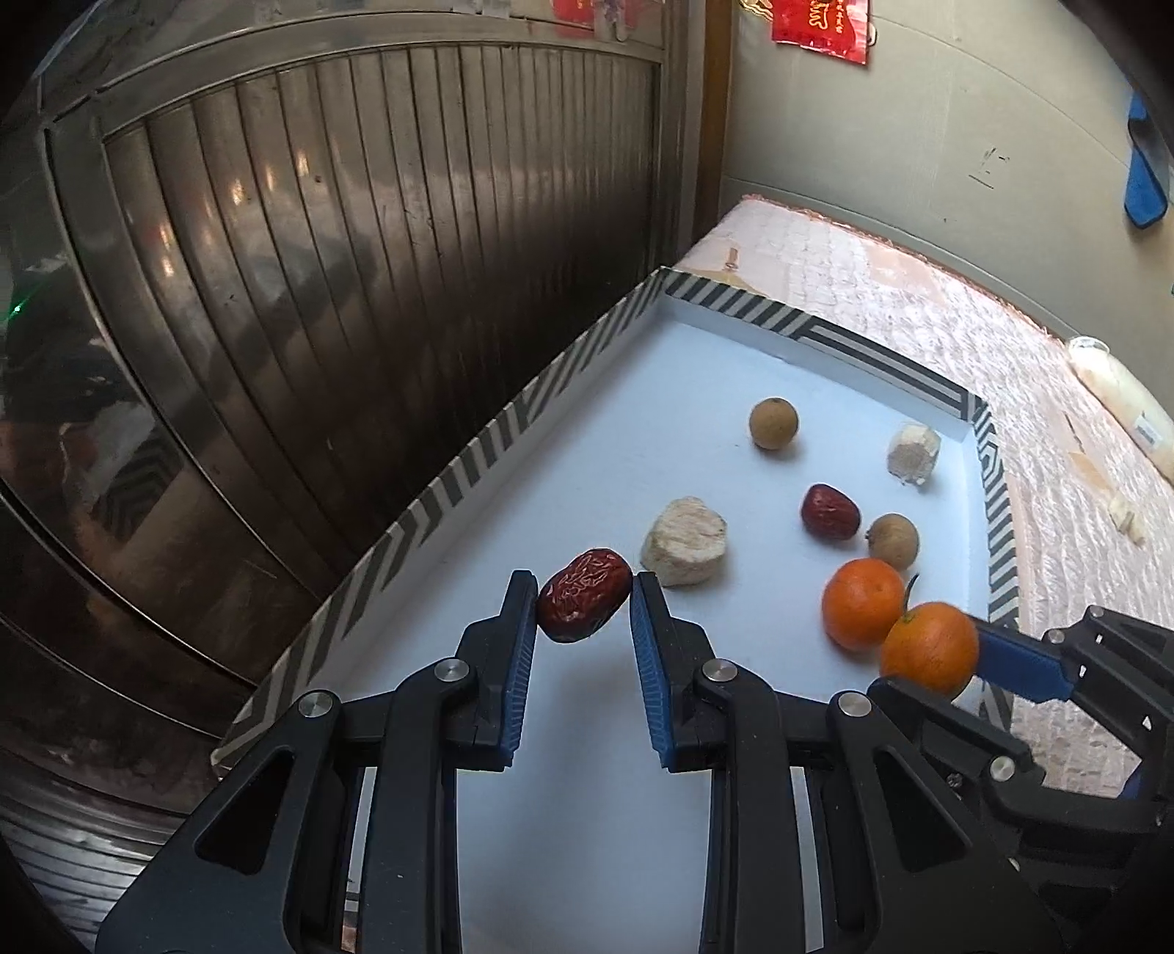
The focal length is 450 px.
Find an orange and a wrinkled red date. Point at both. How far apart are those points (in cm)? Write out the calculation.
Orange: pixel (866, 591), depth ≈ 13.0 cm
Wrinkled red date: pixel (580, 597), depth ≈ 11.2 cm
Offset in the image plane ≈ 9.8 cm
Depth offset = 13.0 − 11.2 = 1.8 cm
Total distance = √(offset in the image plane² + depth offset²) = √(9.8² + 1.8²) = 10.0 cm
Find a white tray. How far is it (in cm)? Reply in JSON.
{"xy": [580, 846], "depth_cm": 10.6}
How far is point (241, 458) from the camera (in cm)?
17.5
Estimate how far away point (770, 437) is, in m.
0.193
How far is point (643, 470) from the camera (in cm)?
19.8
